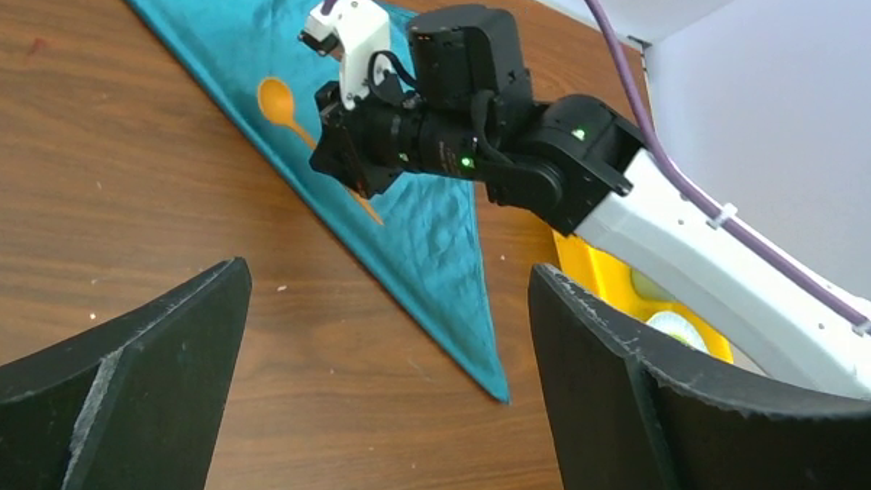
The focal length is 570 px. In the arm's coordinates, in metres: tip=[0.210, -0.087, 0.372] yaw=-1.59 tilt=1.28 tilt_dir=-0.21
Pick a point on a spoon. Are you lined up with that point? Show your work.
Spoon: pixel (274, 94)
Spot straight below the gripper: (149, 364)
Error right in the image: about 0.073 m
Error up in the image: about 0.258 m
Image right, in the arm's axes = (cos(yaw), sin(yaw)) = (cos(-1.59), sin(-1.59)) = (-0.019, -1.000)
Image up, in the arm's axes = (-sin(yaw), cos(yaw)) = (1.000, -0.019)
Move = error right * image right + error up * image up = 0.073 * (-0.019, -1.000) + 0.258 * (1.000, -0.019) = (0.257, -0.078) m
Goal = tip + move = (0.210, -0.087) + (0.257, -0.078) = (0.467, -0.165) m
Distance to move = sqrt(0.257^2 + (-0.078)^2) = 0.269 m
Lined up (within 0.02 m)? 0.269 >= 0.02, so no
